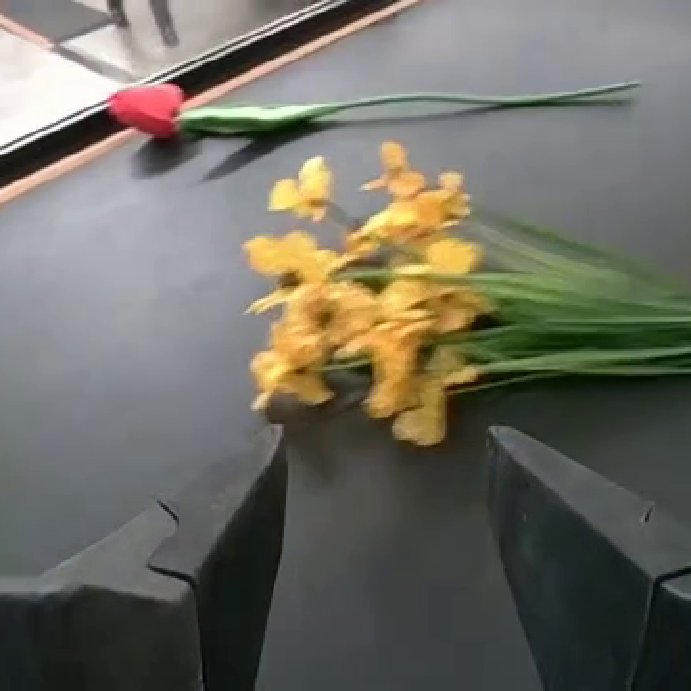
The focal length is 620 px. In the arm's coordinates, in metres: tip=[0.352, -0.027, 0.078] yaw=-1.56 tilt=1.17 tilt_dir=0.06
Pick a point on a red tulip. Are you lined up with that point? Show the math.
Red tulip: pixel (146, 106)
Spot straight below the gripper: (414, 654)
Gap right in the image ≈ -0.143 m
Gap up in the image ≈ 0.340 m
Image right, in the arm's axes = (cos(yaw), sin(yaw)) = (cos(-1.56), sin(-1.56)) = (0.011, -1.000)
Image up, in the arm's axes = (-sin(yaw), cos(yaw)) = (1.000, 0.011)
Move = gap right × image right + gap up × image up = -0.143 × (0.011, -1.000) + 0.340 × (1.000, 0.011) = (0.338, 0.147) m
Target = tip + move = (0.352, -0.027) + (0.338, 0.147) = (0.690, 0.120) m
Distance to move = √(0.338² + 0.147²) = 0.369 m
Lined up (within 0.02 m)? 0.369 ≥ 0.02, so no
